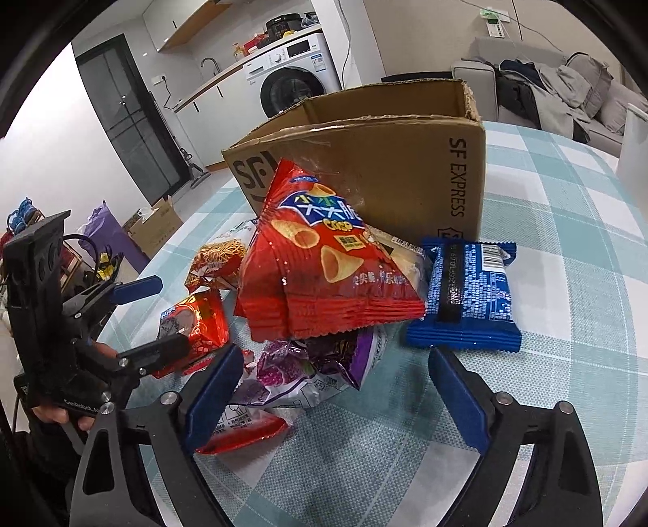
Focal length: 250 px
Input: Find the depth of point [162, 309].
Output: Roughly 24.4 cm from the viewpoint.
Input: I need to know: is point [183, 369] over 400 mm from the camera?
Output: No
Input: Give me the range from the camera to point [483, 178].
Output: The depth is 11.8 cm.
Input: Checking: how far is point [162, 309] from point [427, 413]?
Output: Just about 29.0 cm.
